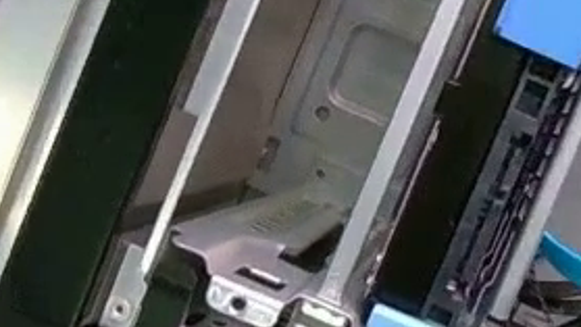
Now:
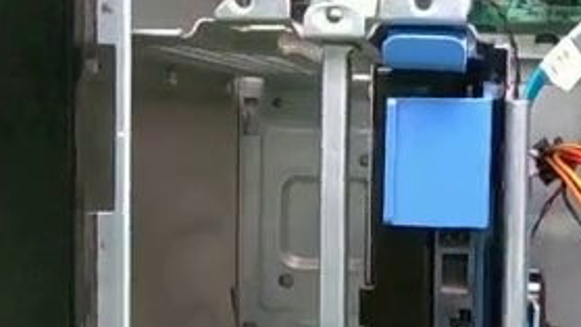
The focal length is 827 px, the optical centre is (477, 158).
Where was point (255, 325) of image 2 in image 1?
[278, 143]
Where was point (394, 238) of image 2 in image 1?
[493, 49]
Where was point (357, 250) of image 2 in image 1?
[454, 51]
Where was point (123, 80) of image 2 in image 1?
out of view
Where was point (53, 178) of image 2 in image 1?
out of view
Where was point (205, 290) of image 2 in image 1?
[261, 80]
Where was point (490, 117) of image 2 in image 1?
out of view
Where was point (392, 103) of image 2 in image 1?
out of view
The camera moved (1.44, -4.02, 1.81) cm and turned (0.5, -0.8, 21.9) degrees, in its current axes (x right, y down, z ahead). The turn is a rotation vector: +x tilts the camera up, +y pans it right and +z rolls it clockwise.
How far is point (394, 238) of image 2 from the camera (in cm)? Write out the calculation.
Same point in image 1: (493, 49)
Lens distortion: small
Corrected for the turn = (493, 49) rotated by (-0.5, 0.8, -21.9) degrees = (464, 56)
Disparity in y = 56 - 238 = -182 px
Pixels from centre = 56 - 158 = -102 px
Depth = (focal length * move down - pixels from centre * move ahead) / disparity = (827 * (-4.02) - (-102) * 1.81) / (-182) = (-3324.54 - (-184.62)) / (-182) = -3139.92 / (-182) = 17.3 cm
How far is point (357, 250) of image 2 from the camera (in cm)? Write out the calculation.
Same point in image 1: (454, 51)
Lens distortion: small
Corrected for the turn = (454, 51) rotated by (-0.5, 0.8, -21.9) degrees = (428, 72)
Disparity in y = 72 - 250 = -178 px
Pixels from centre = 72 - 158 = -86 px
Depth = (focal length * move down - pixels from centre * move ahead) / disparity = (827 * (-4.02) - (-86) * 1.81) / (-178) = (-3324.54 - (-155.66)) / (-178) = -3168.88 / (-178) = 17.8 cm
